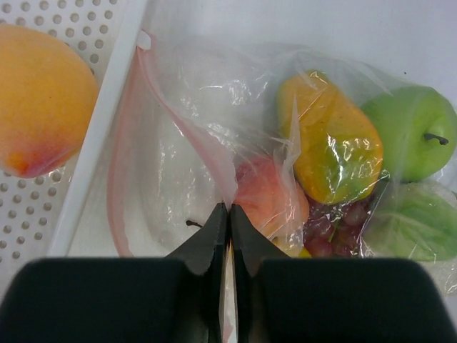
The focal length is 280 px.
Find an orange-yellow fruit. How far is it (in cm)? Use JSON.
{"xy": [48, 86], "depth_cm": 14.2}
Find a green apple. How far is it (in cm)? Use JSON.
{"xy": [413, 118], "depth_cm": 20.2}
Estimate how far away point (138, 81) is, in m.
0.224
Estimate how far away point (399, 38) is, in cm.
27.7
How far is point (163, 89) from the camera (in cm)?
23.0
